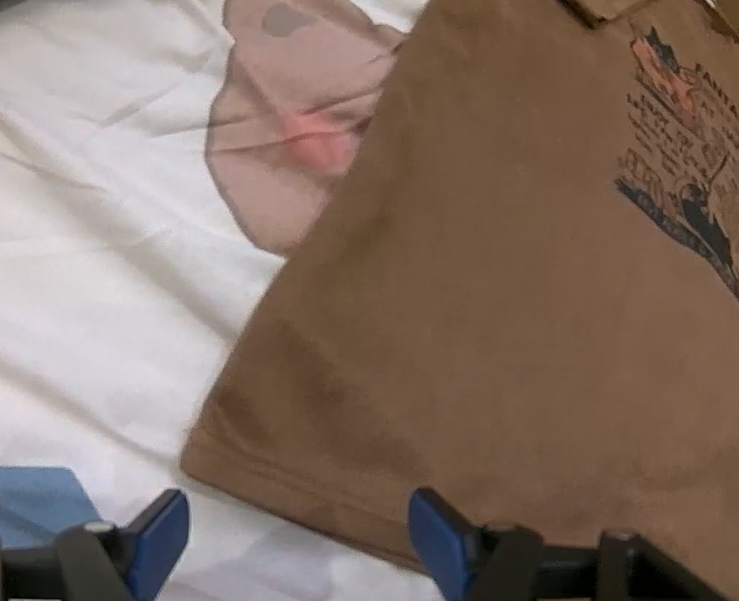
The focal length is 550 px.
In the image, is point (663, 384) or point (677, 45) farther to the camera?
point (677, 45)

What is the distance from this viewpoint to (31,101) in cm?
17.7

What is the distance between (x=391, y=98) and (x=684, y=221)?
21.5 centimetres

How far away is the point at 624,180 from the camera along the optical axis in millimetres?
298

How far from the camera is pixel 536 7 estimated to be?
30.8 centimetres

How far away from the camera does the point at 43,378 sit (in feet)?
0.528

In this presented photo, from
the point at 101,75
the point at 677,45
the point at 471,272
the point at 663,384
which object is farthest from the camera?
the point at 677,45

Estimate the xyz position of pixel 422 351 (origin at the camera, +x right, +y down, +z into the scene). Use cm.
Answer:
(2.1, 2.0, 22.1)

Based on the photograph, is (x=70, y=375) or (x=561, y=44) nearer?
(x=70, y=375)

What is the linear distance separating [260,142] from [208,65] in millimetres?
44

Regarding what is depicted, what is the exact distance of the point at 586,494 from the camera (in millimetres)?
241

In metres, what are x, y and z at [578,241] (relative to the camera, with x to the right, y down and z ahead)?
(0.109, -0.032, 0.270)

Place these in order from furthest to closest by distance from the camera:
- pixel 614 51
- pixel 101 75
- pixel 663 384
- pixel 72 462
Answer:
pixel 614 51, pixel 663 384, pixel 101 75, pixel 72 462

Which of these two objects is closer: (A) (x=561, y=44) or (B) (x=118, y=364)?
(B) (x=118, y=364)

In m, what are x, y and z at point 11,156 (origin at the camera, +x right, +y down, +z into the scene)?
(-0.134, -0.060, 0.171)

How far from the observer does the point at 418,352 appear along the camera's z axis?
22.0 cm

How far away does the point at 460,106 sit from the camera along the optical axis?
0.258 meters

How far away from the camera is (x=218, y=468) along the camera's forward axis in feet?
0.585

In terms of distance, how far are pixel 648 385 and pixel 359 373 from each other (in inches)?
6.80

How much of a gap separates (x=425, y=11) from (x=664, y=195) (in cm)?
18.6

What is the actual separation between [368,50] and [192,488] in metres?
0.210

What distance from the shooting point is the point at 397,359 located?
0.216 m

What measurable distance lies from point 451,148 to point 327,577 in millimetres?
195
